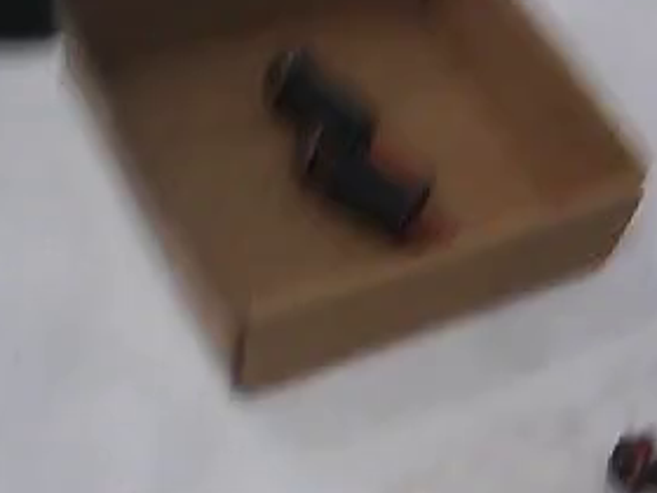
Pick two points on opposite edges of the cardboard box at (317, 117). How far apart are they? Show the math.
Physical size: about 16.1 cm
Opposite edges: (133, 186), (540, 36)
Apparent size = sqrt((540 - 133)^2 + (186 - 36)^2) = 434 px
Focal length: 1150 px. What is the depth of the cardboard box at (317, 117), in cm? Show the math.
Depth = focal length * physical size / apparent size = 1150 * 16.1 / 434 = 42.7 cm
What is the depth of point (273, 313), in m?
0.327
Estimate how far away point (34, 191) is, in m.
0.378
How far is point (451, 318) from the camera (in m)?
0.382
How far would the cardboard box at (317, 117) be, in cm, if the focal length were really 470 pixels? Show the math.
Depth = focal length * physical size / apparent size = 470 * 16.1 / 434 = 17.4 cm
